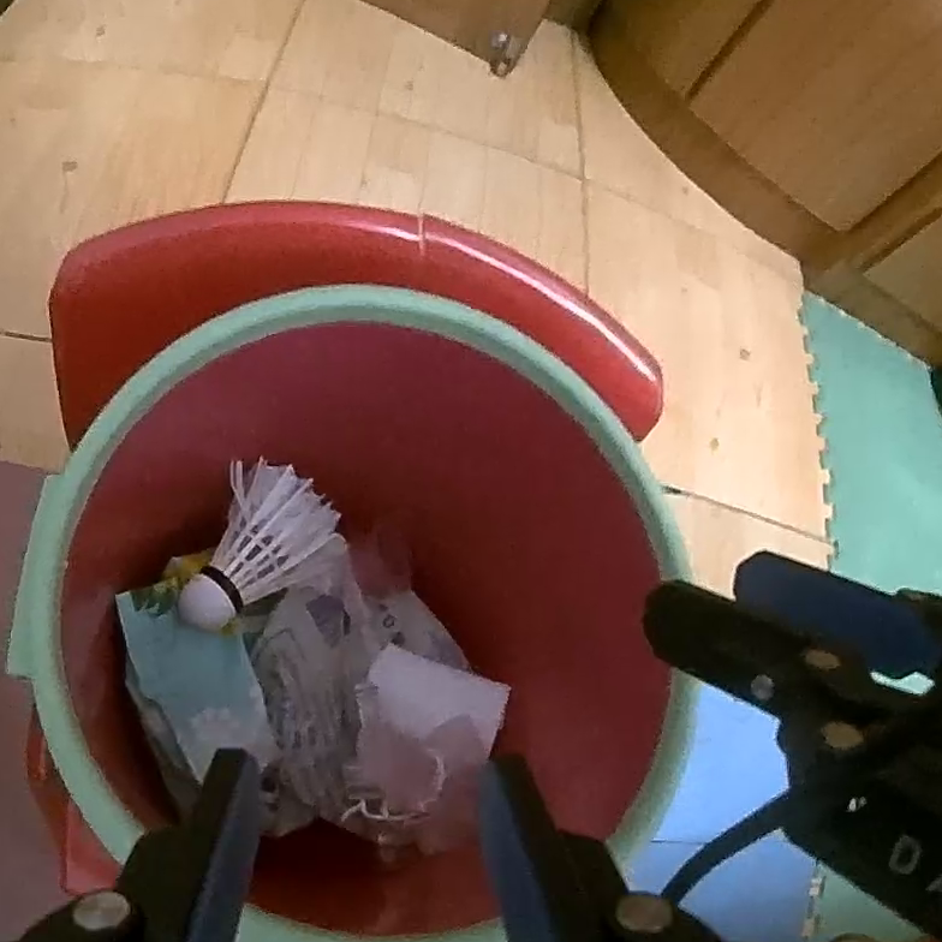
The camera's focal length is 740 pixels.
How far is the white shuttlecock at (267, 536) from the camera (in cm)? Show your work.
Physical span: about 7.1 cm
Opposite edges: (237, 614), (294, 471)
Apparent span = sqrt((294 - 237)^2 + (614 - 471)^2) = 154 px
Distance = focal length * physical span / apparent span = 740 * 7.1 / 154 = 34.1 cm
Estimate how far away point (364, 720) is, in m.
0.374
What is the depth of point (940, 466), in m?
1.081
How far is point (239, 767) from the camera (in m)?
0.112
